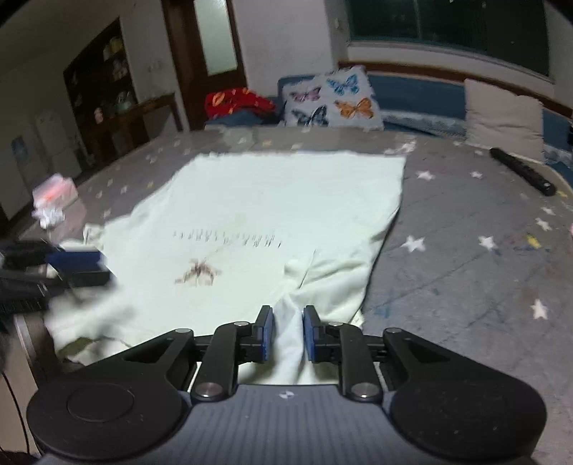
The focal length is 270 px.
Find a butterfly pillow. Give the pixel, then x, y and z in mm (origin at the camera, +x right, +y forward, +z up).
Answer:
[333, 103], at (287, 1461, 895)

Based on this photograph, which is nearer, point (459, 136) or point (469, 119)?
point (469, 119)

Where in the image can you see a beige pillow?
(504,114)

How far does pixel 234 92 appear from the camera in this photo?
1530 mm

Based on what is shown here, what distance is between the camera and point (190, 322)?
0.202 meters

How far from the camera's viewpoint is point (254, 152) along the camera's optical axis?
1.625ft

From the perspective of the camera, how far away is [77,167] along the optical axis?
135.08 inches

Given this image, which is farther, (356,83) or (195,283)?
(356,83)

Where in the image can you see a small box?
[54, 190]

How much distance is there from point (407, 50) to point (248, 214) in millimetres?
2413

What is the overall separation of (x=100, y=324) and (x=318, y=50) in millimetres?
2145

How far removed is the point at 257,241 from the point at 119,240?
19.7cm

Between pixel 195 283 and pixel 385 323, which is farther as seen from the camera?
pixel 195 283

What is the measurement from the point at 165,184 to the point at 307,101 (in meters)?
1.381

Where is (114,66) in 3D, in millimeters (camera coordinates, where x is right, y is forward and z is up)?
(-2335, 2394, 2469)

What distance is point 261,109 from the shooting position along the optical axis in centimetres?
161.1

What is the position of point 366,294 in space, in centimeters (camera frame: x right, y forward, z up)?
(6.4, 20.5, -3.7)

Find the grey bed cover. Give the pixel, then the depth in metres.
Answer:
[466,257], 0.216 metres

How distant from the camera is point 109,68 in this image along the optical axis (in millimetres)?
2436

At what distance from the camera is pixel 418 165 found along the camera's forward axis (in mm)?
377

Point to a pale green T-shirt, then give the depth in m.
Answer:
(271, 200), 0.336 m

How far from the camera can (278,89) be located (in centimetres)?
193.8

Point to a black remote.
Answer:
[521, 172]
